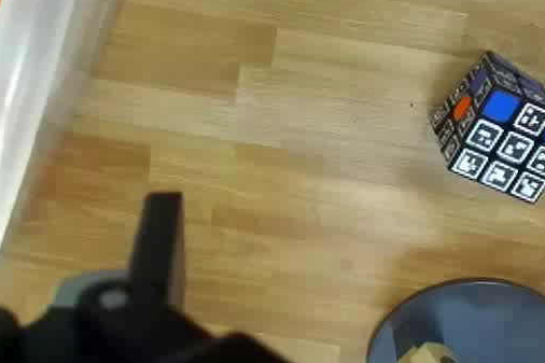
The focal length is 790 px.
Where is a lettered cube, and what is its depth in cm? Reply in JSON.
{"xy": [505, 126], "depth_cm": 43.5}
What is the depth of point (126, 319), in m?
0.110
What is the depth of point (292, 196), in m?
0.529
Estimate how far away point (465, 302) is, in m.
0.546
